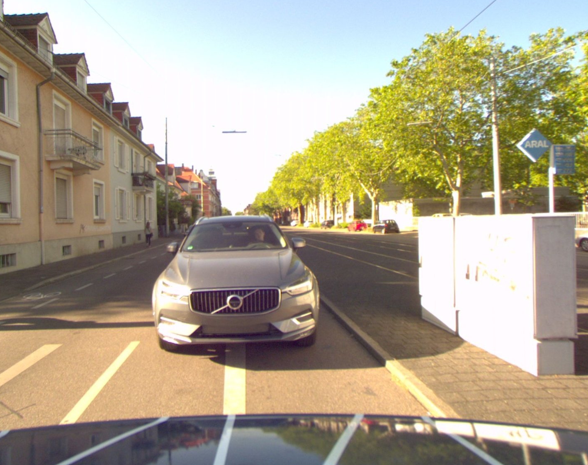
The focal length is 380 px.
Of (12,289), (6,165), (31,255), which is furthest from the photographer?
(31,255)

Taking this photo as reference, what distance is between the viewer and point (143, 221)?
2793 centimetres

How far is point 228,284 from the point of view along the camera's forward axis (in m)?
4.03

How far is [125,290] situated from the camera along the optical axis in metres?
9.14

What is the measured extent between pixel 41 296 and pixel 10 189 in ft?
16.8

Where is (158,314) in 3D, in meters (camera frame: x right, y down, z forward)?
(-1.46, 0.87, 3.84)

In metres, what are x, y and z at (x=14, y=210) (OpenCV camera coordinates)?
(-9.28, -0.73, 11.11)

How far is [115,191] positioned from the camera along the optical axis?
21.2 meters

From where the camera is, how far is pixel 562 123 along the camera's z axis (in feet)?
89.7

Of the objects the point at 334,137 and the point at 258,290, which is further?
the point at 334,137

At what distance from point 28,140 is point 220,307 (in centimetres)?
1247

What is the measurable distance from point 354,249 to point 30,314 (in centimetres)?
1500

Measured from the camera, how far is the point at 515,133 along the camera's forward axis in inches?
1131

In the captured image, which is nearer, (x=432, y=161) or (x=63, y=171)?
(x=63, y=171)

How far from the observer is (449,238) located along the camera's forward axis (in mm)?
4855

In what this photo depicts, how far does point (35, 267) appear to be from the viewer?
479 inches

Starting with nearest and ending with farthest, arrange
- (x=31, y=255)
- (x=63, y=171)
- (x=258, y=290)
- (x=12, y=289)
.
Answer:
1. (x=258, y=290)
2. (x=12, y=289)
3. (x=31, y=255)
4. (x=63, y=171)

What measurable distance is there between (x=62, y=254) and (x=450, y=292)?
14.9m

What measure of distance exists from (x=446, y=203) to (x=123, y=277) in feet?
140

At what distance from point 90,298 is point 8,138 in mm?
6755

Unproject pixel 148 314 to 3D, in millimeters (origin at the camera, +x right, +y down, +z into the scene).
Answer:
(-1617, 897, 3942)

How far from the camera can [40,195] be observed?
12.5m

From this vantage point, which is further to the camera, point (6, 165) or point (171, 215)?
point (171, 215)
